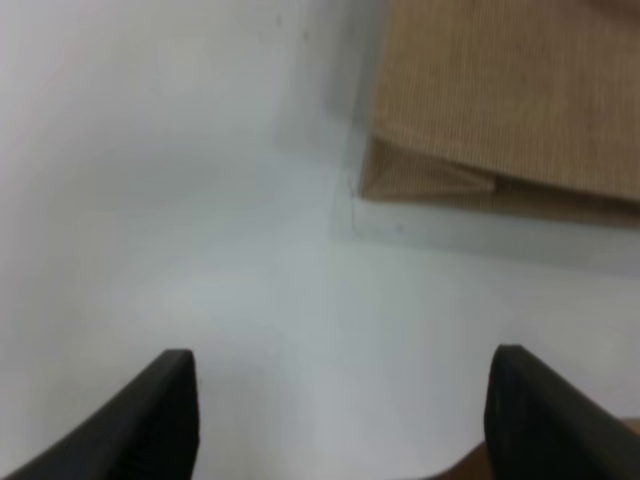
The estimated distance from the surface at (612, 208) to the surface at (240, 260) is 22.8 centimetres.
Going straight from the surface at (51, 174) to the surface at (227, 225) covers 12.1 centimetres.
The straight-line distance between the surface at (343, 281) and the surface at (99, 209) is 16.1 centimetres.
From the look of it, the surface at (612, 208) is 37.2 centimetres from the camera.
